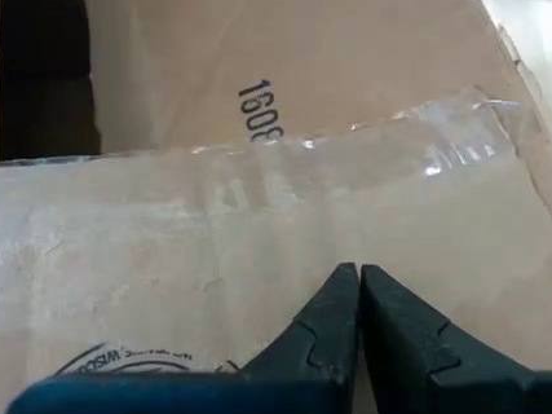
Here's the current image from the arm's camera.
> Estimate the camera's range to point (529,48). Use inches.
11.8 inches.
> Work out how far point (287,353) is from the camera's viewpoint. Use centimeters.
6.2 centimeters.
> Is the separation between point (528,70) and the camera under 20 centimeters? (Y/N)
N.
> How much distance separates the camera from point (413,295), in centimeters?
8.2 centimeters.
